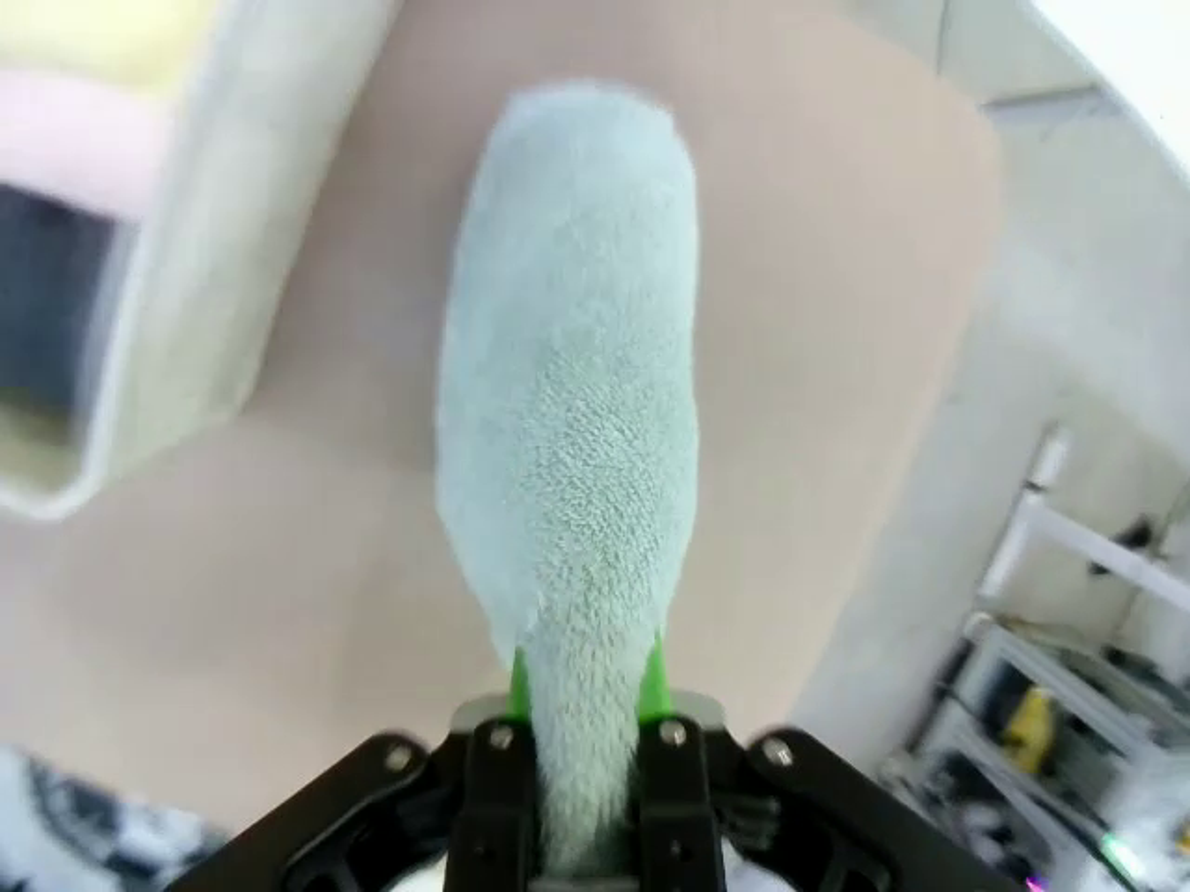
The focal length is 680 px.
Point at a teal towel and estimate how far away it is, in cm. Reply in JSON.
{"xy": [568, 426], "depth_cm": 15.0}
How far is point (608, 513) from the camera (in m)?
0.141
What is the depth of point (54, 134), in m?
0.165
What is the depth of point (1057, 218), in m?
1.425
